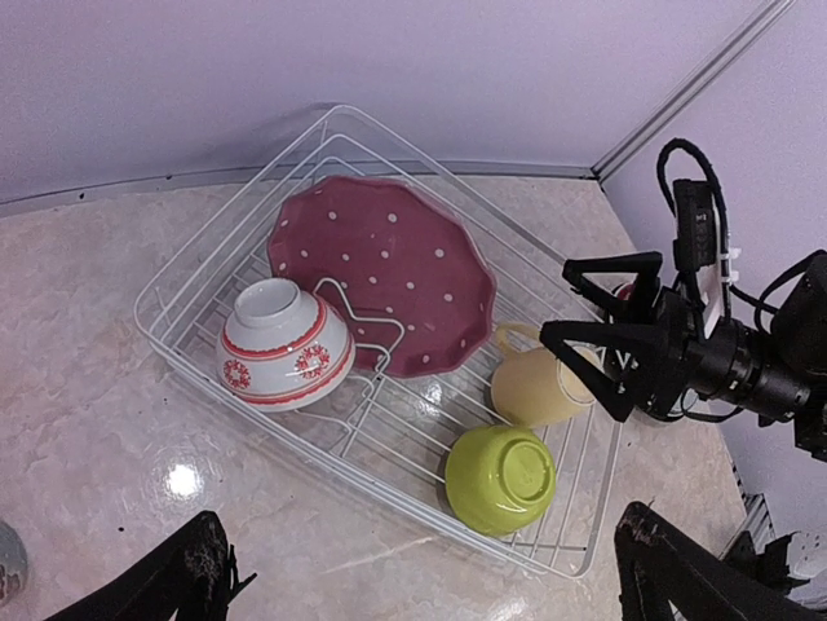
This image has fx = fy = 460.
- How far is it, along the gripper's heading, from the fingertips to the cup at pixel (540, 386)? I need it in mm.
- 268 millimetres
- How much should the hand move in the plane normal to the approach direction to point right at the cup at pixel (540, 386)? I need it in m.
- 0.115 metres to the right / 0.150 metres down
